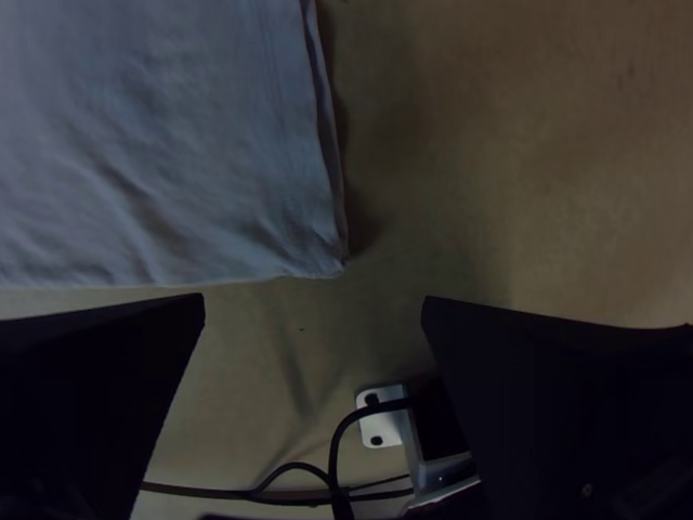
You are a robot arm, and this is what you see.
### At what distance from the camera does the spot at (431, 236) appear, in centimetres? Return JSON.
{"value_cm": 15.7}

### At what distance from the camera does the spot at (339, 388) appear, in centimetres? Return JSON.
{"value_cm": 19.2}

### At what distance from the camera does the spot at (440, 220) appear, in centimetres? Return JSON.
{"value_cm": 15.4}

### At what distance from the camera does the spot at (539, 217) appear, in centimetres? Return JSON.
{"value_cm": 15.7}

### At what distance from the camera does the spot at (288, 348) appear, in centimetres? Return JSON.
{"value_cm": 17.8}

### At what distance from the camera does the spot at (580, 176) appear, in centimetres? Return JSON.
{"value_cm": 14.9}

